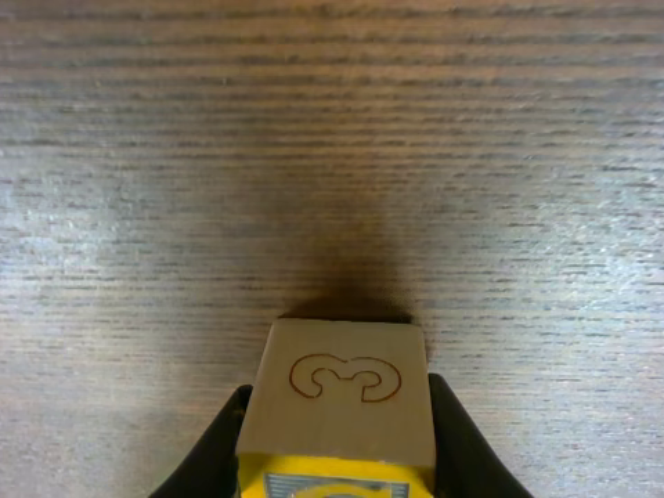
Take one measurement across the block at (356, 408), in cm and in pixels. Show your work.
Actual size ≈ 3.0 cm
Endpoints: (248, 408), (430, 408)
Apparent size = 430 − 248 = 182 px
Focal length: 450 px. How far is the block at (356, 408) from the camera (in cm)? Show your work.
Depth = focal length × actual size ÷ apparent size = 450 × 3.0 ÷ 182 = 7.4 cm
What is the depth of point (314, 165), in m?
0.070
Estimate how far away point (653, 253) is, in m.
0.077
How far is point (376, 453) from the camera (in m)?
0.067
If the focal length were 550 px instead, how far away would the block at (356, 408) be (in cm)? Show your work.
Depth = focal length × actual size ÷ apparent size = 550 × 3.0 ÷ 182 = 9.1 cm
